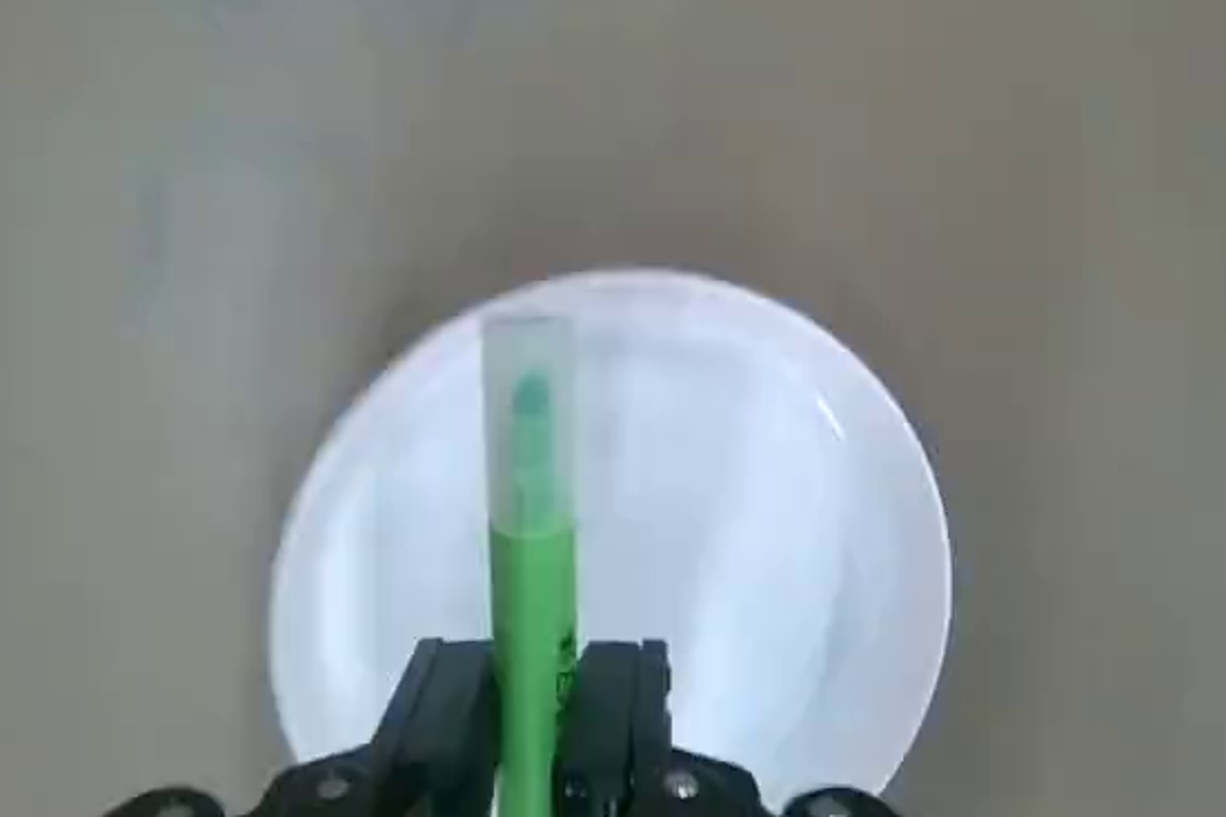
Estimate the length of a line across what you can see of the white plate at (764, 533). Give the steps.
True size ≈ 17.8 cm
Edge pixels: (298, 495), (949, 563)
Size in pixels = √((949 - 298)² + (563 - 495)²) = 655 px
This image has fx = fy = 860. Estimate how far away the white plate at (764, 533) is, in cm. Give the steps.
Depth = focal length × true size / size in pixels = 860 × 17.8 / 655 = 23.4 cm
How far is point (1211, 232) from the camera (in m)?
0.26
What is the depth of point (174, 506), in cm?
22.1
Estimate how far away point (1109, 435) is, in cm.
26.6
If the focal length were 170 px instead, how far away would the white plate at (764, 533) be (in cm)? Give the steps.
Depth = focal length × true size / size in pixels = 170 × 17.8 / 655 = 4.6 cm
